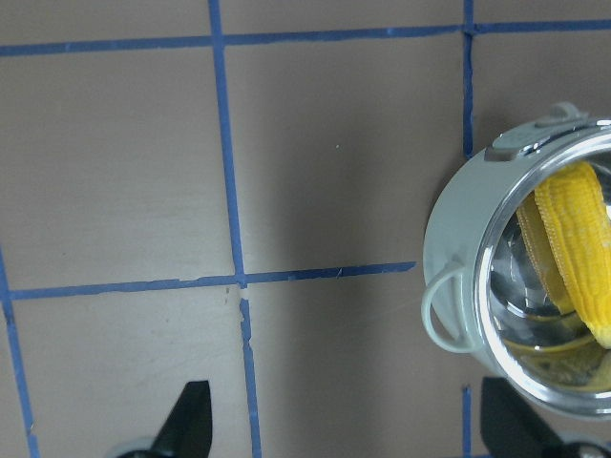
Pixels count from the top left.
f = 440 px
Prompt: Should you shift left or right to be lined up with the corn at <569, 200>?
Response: Right

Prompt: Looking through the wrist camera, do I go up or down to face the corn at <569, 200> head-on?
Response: Up

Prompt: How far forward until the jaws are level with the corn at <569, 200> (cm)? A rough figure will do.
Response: About 22 cm

